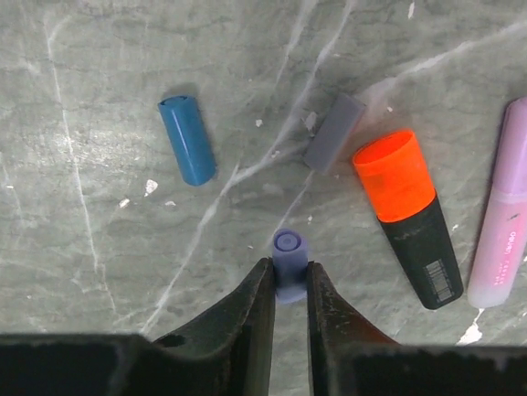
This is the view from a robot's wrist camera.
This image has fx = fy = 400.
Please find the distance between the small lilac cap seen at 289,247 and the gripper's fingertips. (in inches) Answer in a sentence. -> From the end effector fingertips to the small lilac cap seen at 289,247 it is 0.7 in.
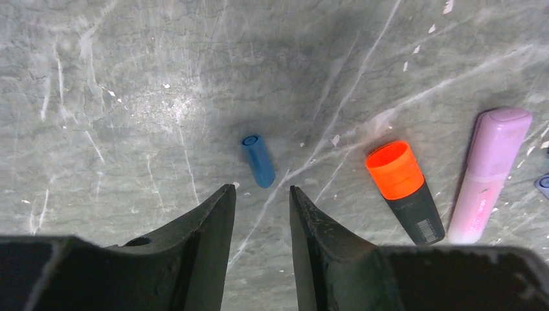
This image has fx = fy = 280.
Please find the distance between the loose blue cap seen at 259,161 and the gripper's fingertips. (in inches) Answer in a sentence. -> From the end effector fingertips to the loose blue cap seen at 259,161 it is 0.7 in.
